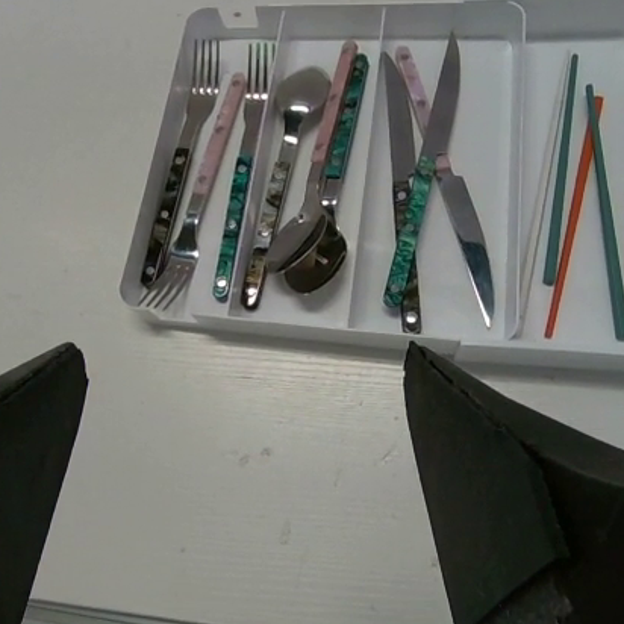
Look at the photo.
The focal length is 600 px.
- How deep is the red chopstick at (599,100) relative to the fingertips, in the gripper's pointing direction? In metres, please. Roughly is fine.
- About 0.30 m along the axis.
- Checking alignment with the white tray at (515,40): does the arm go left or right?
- Easy: right.
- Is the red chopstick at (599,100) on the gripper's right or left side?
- The red chopstick at (599,100)? right.
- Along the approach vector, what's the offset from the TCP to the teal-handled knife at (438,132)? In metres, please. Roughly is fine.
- Still 0.29 m.
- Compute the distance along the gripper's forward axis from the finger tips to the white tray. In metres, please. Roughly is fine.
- That'd be 0.36 m.
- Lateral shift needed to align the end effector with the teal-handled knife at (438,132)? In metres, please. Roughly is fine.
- 0.13 m right, roughly.
